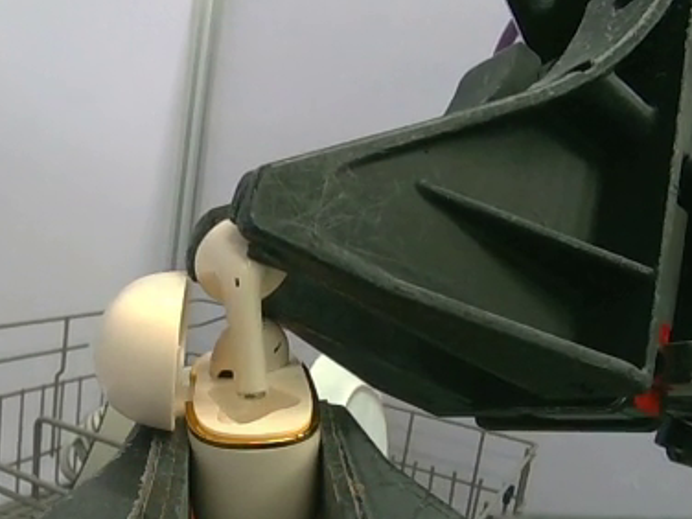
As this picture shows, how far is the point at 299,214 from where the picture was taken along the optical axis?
0.120 meters

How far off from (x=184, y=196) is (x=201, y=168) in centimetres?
4.7

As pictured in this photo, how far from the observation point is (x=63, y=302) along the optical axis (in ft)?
2.898

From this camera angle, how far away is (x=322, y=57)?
3.241 ft

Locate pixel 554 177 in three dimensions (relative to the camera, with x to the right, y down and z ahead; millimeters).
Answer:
(42, -16, 153)

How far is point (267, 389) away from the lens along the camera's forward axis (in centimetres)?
11.4

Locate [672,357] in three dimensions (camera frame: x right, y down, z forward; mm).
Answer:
(63, 19, 145)

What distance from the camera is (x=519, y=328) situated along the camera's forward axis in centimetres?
12.9

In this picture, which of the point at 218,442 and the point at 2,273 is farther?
the point at 2,273

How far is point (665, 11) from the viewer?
0.171 metres

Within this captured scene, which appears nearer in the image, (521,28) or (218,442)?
(218,442)

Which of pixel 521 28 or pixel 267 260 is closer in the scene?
pixel 267 260

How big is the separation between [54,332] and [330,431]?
835 millimetres

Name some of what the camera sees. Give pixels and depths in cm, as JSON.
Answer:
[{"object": "cream charging case", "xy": [253, 481], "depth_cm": 10.9}]

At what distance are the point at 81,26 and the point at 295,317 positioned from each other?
0.828m

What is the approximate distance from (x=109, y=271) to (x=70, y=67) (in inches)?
10.36

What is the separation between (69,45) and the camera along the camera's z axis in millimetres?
841

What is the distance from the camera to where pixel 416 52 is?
3.052 feet
